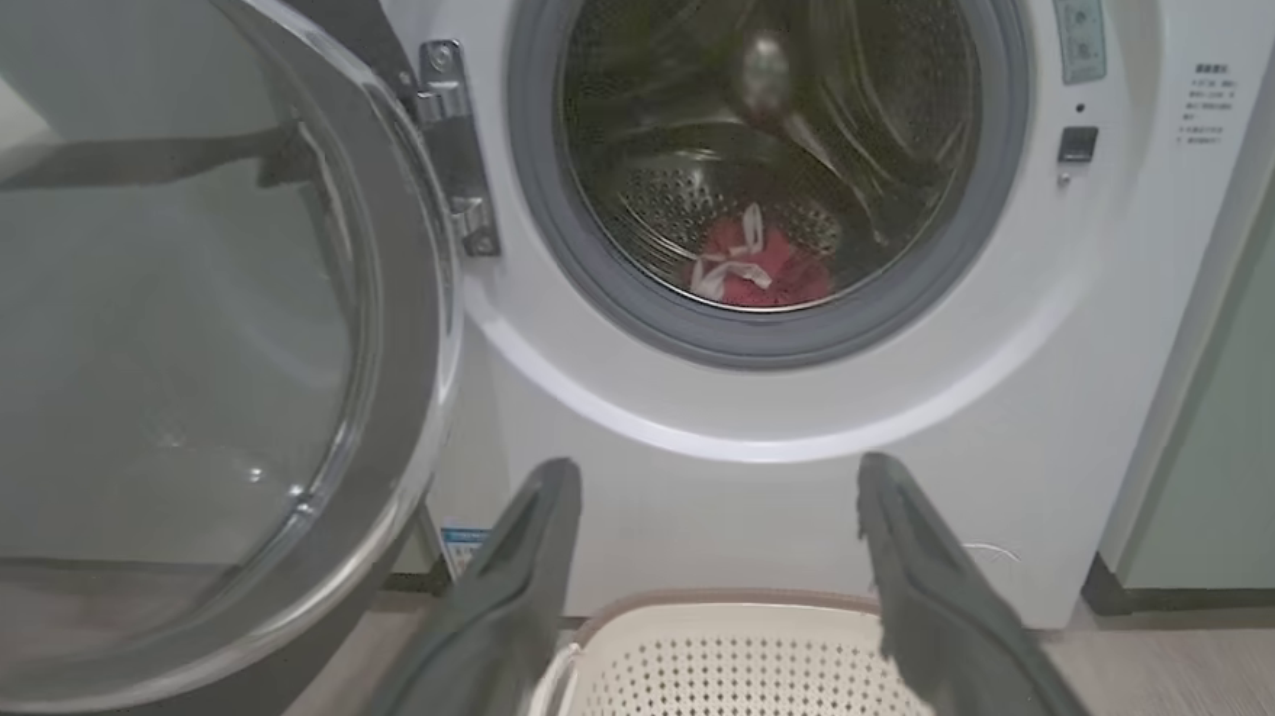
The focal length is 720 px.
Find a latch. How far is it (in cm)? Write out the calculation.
Pixel: (443, 97)
Edge pixels: (430, 41), (473, 255)
Apparent size = sqrt((473 - 430)**2 + (255 - 41)**2) = 218 px
True size ~ 13.9 cm
Depth = focal length * true size / apparent size = 720 * 13.9 / 218 = 45.9 cm
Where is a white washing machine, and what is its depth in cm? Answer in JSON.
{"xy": [1010, 39], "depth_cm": 42.0}
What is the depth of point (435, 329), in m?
0.358
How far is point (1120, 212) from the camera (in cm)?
46.0
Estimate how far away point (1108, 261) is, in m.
0.475
